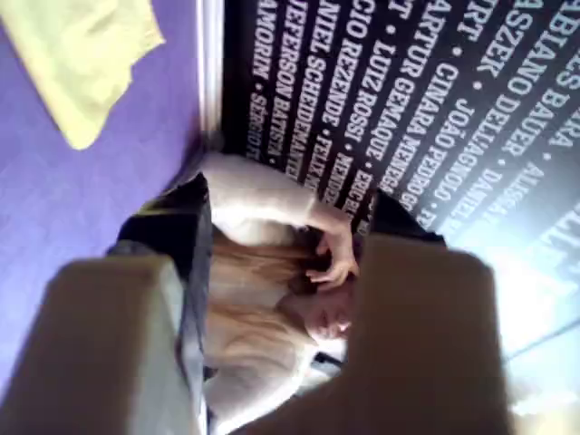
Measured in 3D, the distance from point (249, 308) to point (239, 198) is 27.7 cm.
